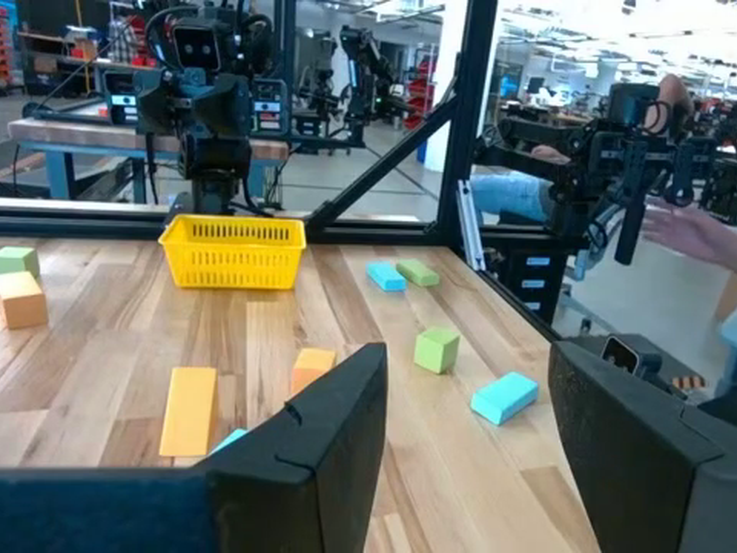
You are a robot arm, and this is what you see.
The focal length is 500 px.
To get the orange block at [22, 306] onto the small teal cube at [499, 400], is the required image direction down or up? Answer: down
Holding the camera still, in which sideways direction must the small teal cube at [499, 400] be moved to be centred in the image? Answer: left
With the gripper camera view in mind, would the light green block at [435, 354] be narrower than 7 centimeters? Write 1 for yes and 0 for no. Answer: 1
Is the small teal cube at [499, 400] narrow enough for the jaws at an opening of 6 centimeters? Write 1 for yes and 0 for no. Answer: 1
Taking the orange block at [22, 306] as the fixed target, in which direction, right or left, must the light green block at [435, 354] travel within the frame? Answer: left
